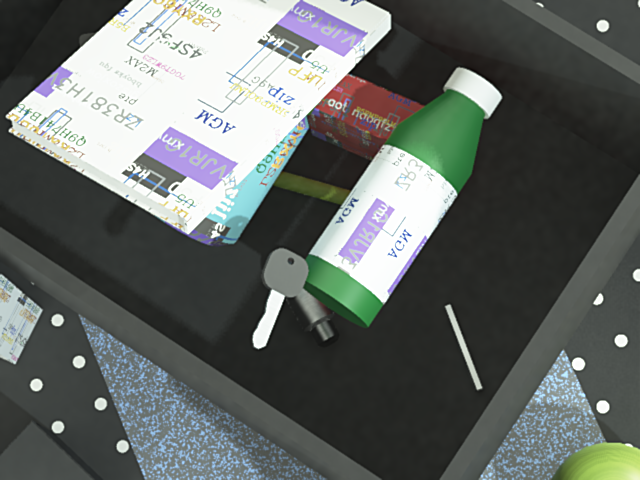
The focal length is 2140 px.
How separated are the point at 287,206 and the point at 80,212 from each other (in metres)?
0.125

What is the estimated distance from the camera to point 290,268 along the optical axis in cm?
114.3

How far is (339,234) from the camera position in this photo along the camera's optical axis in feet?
3.774

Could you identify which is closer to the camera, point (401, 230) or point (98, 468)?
point (401, 230)

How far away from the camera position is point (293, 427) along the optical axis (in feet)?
3.542

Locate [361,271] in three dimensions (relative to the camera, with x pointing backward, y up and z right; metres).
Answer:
(-1.142, -0.017, 0.022)

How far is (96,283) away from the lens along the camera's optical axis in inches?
50.12

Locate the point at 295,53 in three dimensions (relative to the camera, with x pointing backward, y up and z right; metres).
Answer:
(-1.143, 0.100, -0.013)

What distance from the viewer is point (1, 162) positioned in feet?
4.240

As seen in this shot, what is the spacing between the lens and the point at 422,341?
1253 mm

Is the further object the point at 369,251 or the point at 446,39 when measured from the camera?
the point at 446,39

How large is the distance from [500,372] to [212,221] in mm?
199

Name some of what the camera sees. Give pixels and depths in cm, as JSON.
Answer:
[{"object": "key", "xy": [280, 287], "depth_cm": 113.8}]

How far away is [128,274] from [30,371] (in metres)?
0.082

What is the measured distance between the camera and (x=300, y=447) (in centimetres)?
109.6

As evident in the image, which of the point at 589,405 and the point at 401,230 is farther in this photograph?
the point at 589,405

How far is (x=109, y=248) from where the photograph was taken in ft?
4.189

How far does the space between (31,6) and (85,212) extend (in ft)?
0.416
